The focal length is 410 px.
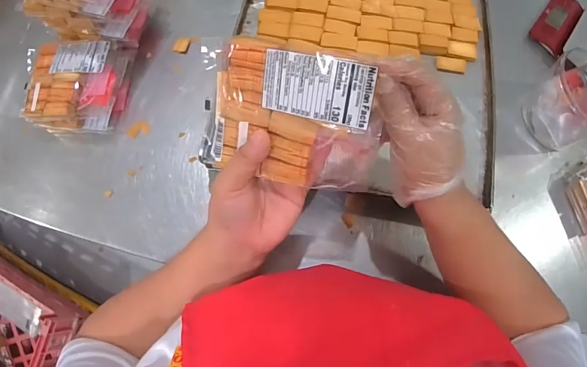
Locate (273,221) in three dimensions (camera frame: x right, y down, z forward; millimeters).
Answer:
(-16, 31, 331)

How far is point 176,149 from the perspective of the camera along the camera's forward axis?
1.571ft

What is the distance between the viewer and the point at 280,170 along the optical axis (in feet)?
1.031

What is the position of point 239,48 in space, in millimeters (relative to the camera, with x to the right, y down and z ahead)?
(-39, -99, 284)

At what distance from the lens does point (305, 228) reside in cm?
46.6

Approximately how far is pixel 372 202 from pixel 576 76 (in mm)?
327

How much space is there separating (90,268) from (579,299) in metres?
1.400

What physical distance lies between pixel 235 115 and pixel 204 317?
5.96 inches

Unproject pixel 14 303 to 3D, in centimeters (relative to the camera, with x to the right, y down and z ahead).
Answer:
(-75.3, 33.5, 87.9)

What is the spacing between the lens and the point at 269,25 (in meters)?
0.452

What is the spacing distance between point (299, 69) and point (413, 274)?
280 mm

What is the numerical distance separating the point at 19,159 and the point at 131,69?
0.675ft

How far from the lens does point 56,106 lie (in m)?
0.420

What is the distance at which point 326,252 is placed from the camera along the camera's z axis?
17.81 inches

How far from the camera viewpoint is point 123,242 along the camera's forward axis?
45.1 cm

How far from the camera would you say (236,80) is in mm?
295

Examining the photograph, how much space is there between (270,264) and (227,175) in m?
0.187

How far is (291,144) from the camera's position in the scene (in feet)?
1.003
